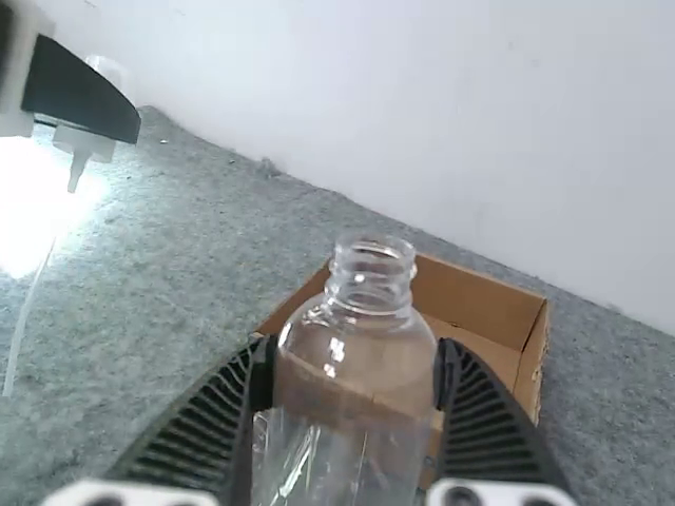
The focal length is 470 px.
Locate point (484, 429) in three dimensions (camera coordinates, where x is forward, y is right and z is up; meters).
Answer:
(0.092, 0.027, -0.034)

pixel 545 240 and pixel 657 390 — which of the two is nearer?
pixel 657 390

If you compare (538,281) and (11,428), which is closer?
(11,428)

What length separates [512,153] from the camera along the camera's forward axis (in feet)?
1.711

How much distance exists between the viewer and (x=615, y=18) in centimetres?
42.0

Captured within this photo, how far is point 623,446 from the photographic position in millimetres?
374

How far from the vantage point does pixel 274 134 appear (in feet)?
2.267

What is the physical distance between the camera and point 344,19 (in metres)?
0.560

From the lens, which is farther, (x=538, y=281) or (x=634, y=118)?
(x=538, y=281)

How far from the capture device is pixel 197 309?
15.30 inches

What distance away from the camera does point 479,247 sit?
58.9 centimetres

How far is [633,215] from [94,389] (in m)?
0.506

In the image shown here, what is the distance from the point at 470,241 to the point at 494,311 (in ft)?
0.573

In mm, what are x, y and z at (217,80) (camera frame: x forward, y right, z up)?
(700, -190, 255)

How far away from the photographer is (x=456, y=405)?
0.101 metres

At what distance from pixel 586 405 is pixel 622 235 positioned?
197 mm

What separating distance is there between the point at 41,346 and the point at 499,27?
1.596 feet

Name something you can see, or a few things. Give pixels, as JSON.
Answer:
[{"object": "upright bottle", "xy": [368, 274]}]
